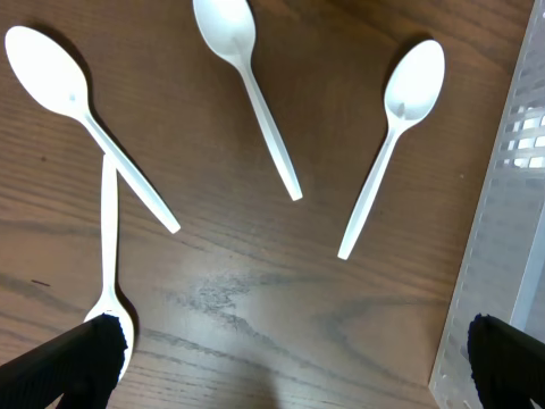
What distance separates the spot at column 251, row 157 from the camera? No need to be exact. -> 27 centimeters
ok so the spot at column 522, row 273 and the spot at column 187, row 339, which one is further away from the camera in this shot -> the spot at column 187, row 339
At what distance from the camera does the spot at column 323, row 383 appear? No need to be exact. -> 29 centimeters
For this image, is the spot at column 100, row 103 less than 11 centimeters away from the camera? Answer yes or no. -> no
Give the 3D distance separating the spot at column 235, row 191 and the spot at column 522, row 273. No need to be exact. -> 19 centimeters
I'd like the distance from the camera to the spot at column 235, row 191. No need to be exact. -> 27 centimeters
